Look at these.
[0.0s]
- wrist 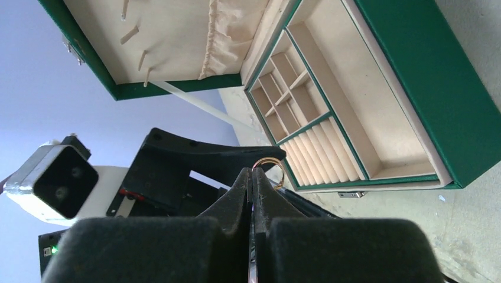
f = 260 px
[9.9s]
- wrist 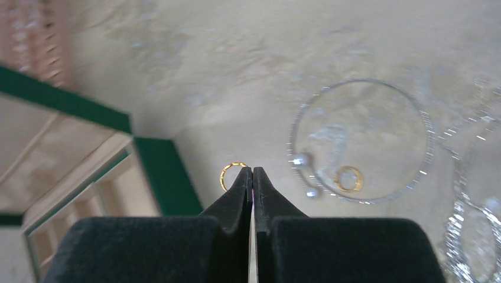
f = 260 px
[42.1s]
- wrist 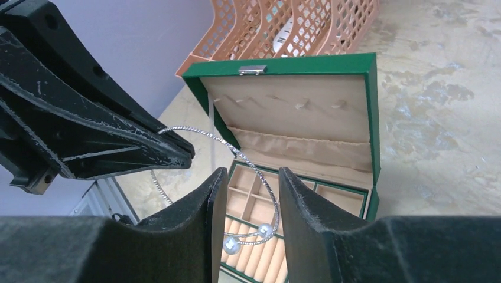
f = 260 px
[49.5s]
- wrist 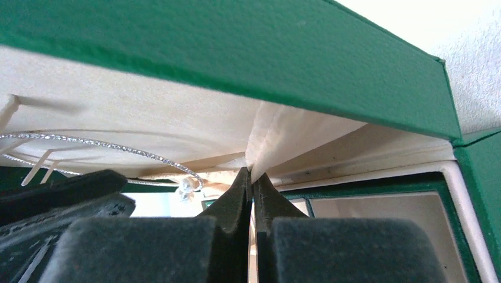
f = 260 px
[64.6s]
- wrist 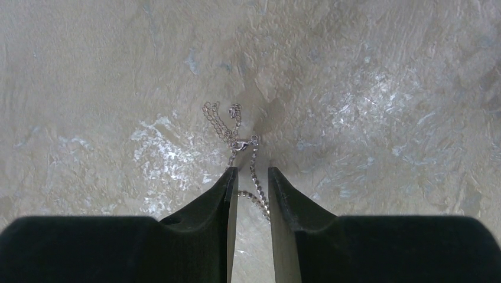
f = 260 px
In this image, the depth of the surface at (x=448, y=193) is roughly 15.2 cm.
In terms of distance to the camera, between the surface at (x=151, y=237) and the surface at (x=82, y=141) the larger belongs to the surface at (x=82, y=141).
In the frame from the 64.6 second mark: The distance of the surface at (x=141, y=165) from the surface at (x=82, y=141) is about 3.9 cm.
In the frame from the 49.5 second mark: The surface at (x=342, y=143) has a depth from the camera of 11.4 cm.
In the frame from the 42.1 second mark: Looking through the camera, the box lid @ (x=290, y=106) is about 30.7 cm away.
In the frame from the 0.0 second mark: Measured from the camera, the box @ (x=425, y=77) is 15.1 cm away.
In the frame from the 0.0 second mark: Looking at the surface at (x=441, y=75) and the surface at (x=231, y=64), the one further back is the surface at (x=231, y=64).
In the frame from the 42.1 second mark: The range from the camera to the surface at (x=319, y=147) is 33.2 cm.
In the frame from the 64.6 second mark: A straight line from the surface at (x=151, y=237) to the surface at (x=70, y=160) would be 16.3 cm long.
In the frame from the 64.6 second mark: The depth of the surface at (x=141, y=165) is 15.9 cm.
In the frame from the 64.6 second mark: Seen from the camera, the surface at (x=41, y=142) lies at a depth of 15.9 cm.
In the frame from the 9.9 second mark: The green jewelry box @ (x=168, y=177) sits 26.6 cm from the camera.
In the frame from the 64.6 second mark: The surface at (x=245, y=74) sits 13.7 cm from the camera.
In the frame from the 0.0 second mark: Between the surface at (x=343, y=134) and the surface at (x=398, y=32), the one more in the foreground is the surface at (x=398, y=32).
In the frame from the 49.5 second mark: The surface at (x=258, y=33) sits 6.0 cm from the camera.
